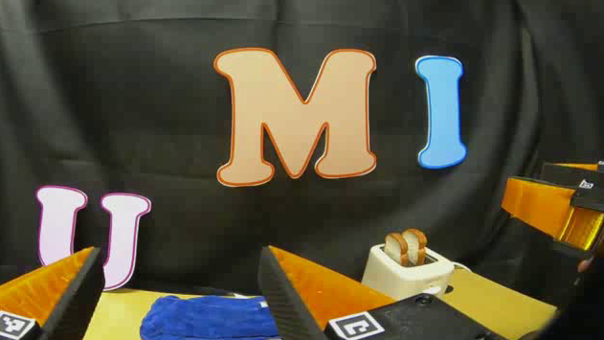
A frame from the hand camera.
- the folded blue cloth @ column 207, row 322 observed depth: 49.0cm
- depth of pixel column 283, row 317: 11.4cm
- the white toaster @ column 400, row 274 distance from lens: 49.2cm
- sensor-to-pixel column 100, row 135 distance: 50.2cm
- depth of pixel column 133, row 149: 52.8cm
